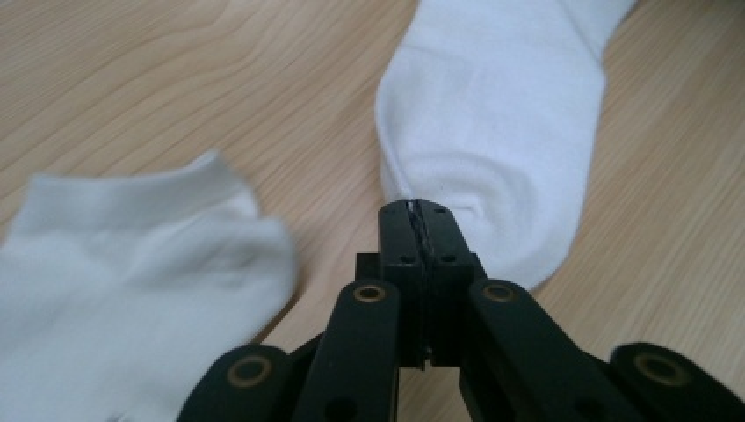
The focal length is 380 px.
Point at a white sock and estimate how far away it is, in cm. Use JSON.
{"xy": [492, 83], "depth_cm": 14.0}
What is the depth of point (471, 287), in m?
0.07
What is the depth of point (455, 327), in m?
0.08
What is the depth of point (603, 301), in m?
0.12
